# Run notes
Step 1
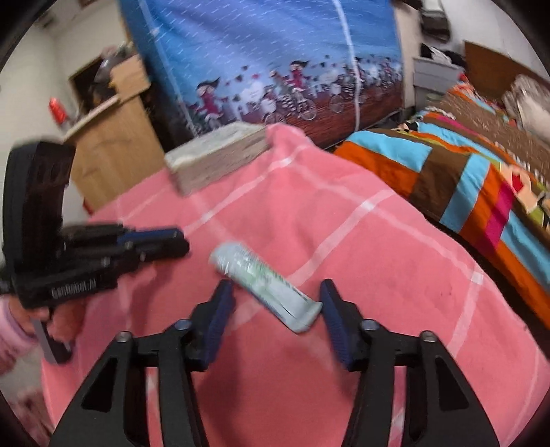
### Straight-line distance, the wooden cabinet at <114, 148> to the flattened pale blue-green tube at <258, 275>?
about 81 cm

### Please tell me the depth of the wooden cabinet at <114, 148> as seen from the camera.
about 58 cm

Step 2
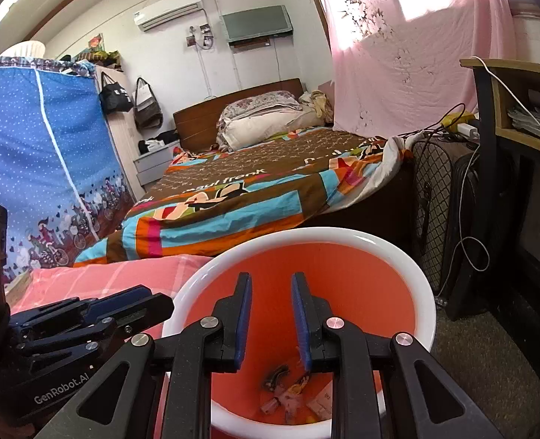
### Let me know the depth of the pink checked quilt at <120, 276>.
about 28 cm

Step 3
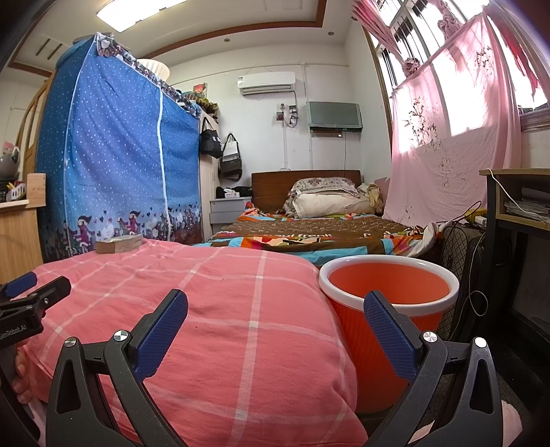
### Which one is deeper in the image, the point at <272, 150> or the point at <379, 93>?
the point at <272, 150>

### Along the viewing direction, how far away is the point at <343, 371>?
about 18 cm

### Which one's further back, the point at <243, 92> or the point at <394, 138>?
the point at <243, 92>

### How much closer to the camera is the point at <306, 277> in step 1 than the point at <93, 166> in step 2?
108 cm

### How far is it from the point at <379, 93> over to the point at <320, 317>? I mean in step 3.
about 233 cm

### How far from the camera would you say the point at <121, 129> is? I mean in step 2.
about 174 cm

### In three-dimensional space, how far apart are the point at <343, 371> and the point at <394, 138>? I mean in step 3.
about 199 cm

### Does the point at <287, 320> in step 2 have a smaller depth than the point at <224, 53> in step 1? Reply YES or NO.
YES

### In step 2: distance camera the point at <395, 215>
about 61 cm

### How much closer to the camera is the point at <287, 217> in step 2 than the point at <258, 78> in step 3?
180 cm

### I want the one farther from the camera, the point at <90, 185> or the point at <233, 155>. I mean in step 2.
the point at <233, 155>

